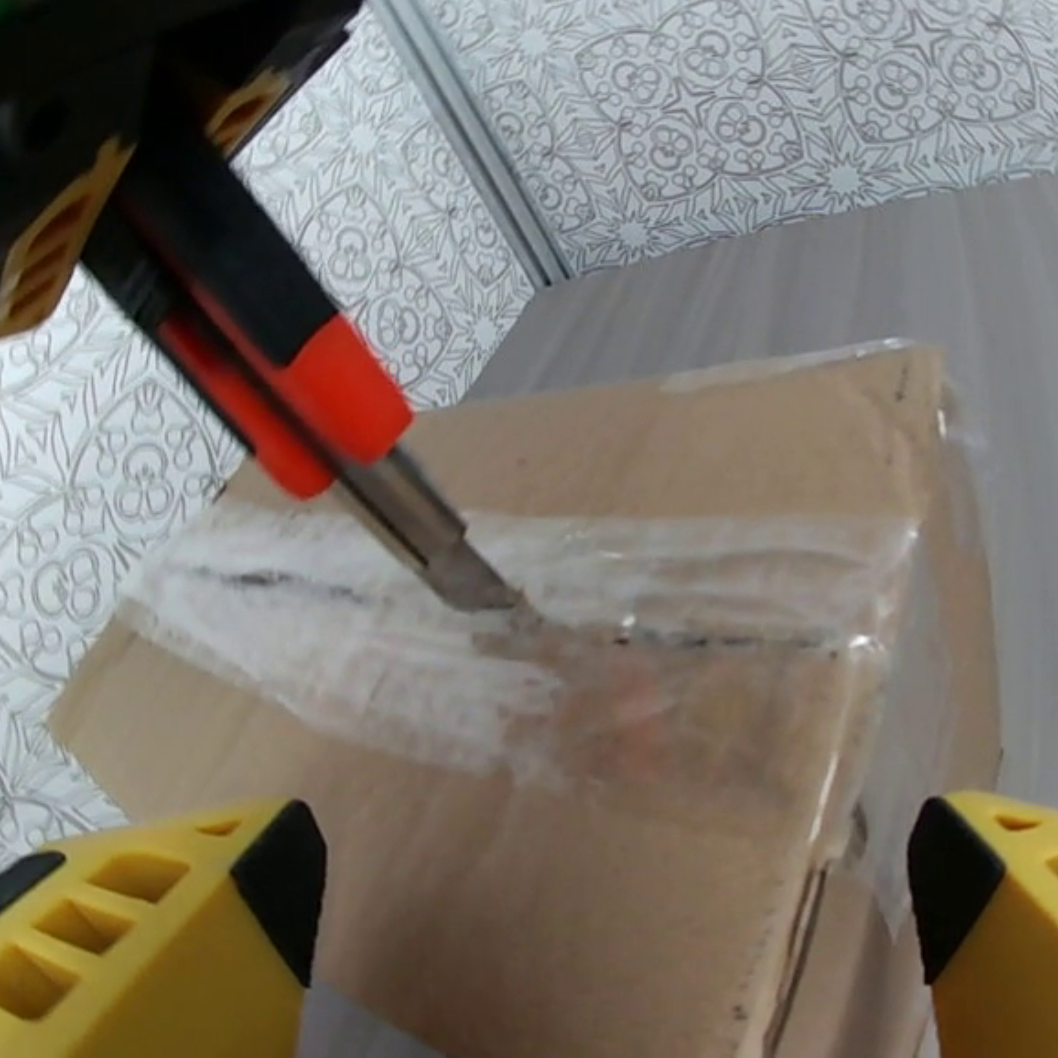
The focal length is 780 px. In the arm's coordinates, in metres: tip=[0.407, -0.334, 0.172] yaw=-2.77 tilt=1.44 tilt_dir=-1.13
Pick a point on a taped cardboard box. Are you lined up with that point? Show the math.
Taped cardboard box: at (637, 859)
Going straight down, the gripper lands at: (634, 862)
Offset right in the image ≈ 0.000 m
Offset up in the image ≈ 0.000 m
Image right, in the arm's axes = (cos(yaw), sin(yaw)) = (cos(-2.77), sin(-2.77)) = (-0.932, -0.363)
Image up, in the arm's axes = (-sin(yaw), cos(yaw)) = (0.363, -0.932)
Move = offset right * image right + offset up * image up = 0.000 * (-0.932, -0.363) + 0.000 * (0.363, -0.932) = (0.000, 0.000) m
Goal = tip + move = (0.407, -0.334) + (0.000, 0.000) = (0.407, -0.334) m
Distance to move = sqrt(0.000^2 + 0.000^2) = 0.000 m
Lined up (within 0.02 m)? 0.000 < 0.02, so yes
